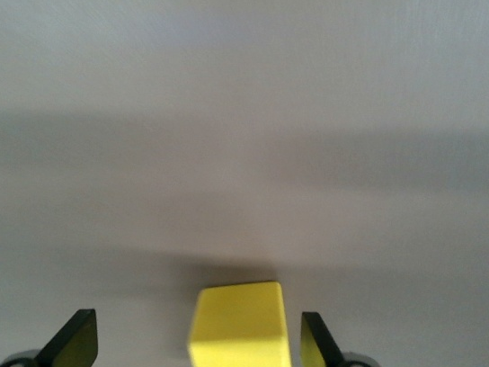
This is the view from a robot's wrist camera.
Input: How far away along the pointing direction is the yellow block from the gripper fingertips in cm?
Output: That'd be 0.5cm.
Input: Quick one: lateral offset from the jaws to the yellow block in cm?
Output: Just about 1.9cm to the right.
